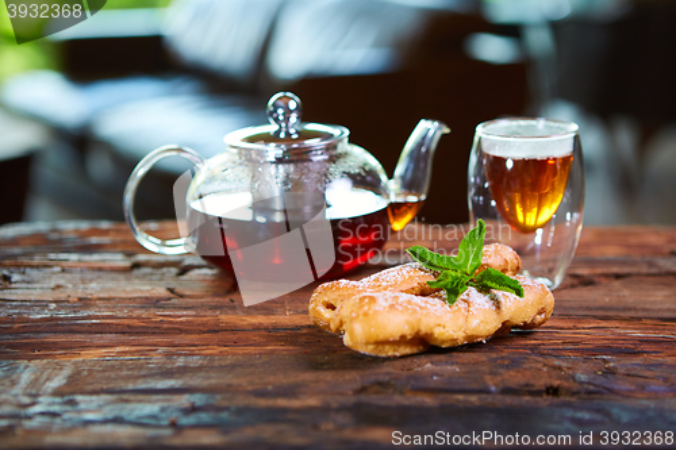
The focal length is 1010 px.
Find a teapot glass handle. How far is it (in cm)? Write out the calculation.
Position in the image: (133, 193)
Edge pixels: (149, 249), (161, 147)
Size in pixels = √((161 − 149)² + (249 − 147)²) = 103 px
Physical size ≈ 6.4 cm
Distance = focal length × physical size ÷ size in pixels = 1010 × 6.4 ÷ 103 = 62.8 cm
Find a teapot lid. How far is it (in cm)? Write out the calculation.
Position in the image: (287, 130)
Edge pixels: (223, 138), (348, 130)
Size in pixels = √((348 − 223)² + (138 − 130)²) = 125 px
Physical size ≈ 7.6 cm
Distance = focal length × physical size ÷ size in pixels = 1010 × 7.6 ÷ 125 = 61.4 cm
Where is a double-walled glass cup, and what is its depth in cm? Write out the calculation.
Position in the image: (529, 191)
Edge pixels: (513, 119), (553, 288)
Size in pixels = √((553 − 513)² + (288 − 119)²) = 174 px
Physical size ≈ 10.7 cm
Distance = focal length × physical size ÷ size in pixels = 1010 × 10.7 ÷ 174 = 62.1 cm
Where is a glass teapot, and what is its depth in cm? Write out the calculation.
Position in the image: (290, 197)
Edge pixels: (127, 216), (427, 179)
Size in pixels = √((427 − 127)² + (216 − 179)²) = 302 px
Physical size ≈ 18.4 cm
Distance = focal length × physical size ÷ size in pixels = 1010 × 18.4 ÷ 302 = 61.5 cm
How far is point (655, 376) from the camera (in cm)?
50.6
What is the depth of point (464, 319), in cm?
52.0
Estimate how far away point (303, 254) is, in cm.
60.4
